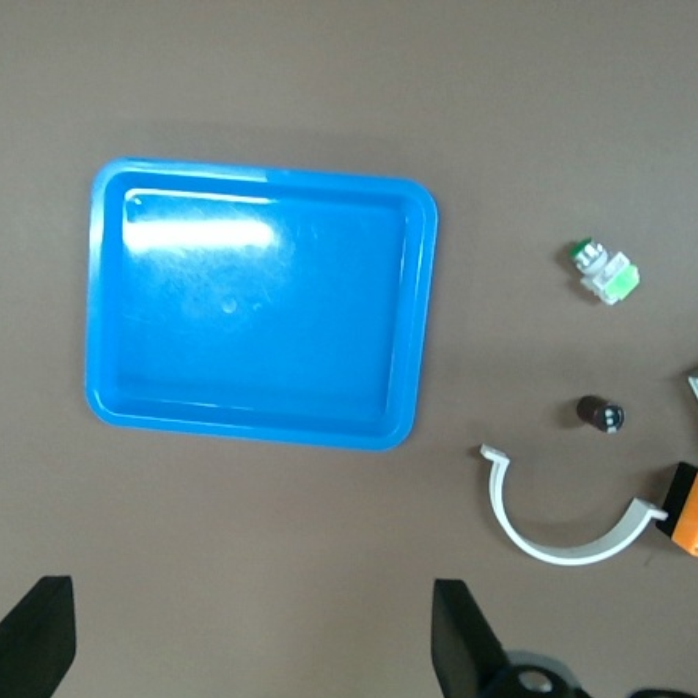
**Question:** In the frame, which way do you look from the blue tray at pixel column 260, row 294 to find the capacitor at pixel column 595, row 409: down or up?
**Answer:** Down.

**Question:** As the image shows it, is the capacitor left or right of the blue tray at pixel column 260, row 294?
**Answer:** Right.

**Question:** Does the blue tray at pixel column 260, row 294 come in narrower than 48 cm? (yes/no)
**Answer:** Yes.

